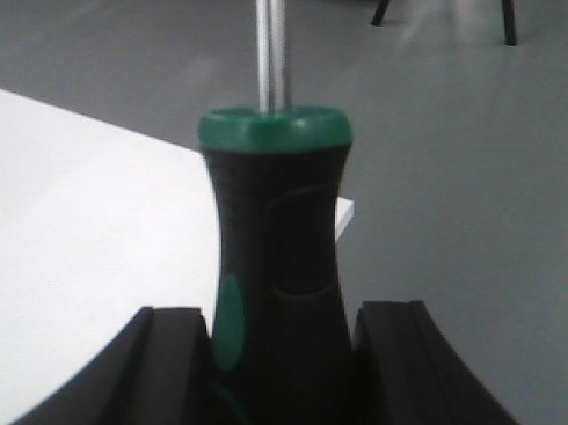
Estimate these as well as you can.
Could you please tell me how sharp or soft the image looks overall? Slightly soft and low-resolution.
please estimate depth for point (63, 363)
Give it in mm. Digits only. 469
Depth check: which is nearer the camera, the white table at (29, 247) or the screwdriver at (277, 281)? screwdriver
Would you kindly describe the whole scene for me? A black and green handle with a metal shaft pointing upward, which looks like a screwdriver, stands upright between two dark gripper fingers. Behind it is a white tabletop on the left, with a grey floor beyond. Parts of dark, thin legs are visible at the top right.
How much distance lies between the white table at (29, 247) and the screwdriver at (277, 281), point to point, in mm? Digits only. 532
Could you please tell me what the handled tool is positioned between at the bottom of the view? It is between the two dark fingers of the gripper.
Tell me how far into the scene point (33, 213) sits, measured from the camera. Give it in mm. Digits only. 605
